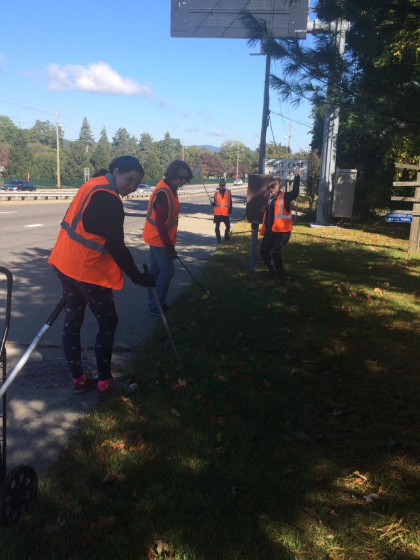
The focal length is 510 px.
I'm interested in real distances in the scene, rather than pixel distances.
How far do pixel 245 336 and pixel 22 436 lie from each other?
306 centimetres

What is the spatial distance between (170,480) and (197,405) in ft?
3.48

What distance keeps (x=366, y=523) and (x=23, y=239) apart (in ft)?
44.1

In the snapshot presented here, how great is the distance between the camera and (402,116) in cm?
524

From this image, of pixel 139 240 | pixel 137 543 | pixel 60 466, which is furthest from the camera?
pixel 139 240

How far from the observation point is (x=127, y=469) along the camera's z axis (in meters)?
3.22

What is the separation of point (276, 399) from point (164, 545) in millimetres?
2023

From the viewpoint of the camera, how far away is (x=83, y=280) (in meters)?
3.87

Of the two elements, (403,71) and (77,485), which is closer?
(77,485)

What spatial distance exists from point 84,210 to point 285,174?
17.3 meters

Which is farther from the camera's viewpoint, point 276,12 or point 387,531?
point 276,12

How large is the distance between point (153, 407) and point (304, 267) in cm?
741

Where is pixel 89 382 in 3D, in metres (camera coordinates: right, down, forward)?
(-1.05, 0.89, 4.41)

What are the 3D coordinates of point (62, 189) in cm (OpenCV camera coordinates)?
(-1971, -1201, 6798)

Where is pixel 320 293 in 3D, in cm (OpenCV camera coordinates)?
(186, 22, 852)

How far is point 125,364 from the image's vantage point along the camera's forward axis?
5167mm

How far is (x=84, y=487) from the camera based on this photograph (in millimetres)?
2991

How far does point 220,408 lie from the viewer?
4175 mm

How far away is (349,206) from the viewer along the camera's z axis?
21369mm

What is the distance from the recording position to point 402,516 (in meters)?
2.93

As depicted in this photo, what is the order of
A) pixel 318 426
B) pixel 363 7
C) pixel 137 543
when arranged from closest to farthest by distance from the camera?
pixel 137 543 → pixel 318 426 → pixel 363 7

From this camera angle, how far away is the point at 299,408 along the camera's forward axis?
4.27 meters

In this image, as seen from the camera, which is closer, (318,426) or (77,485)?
(77,485)
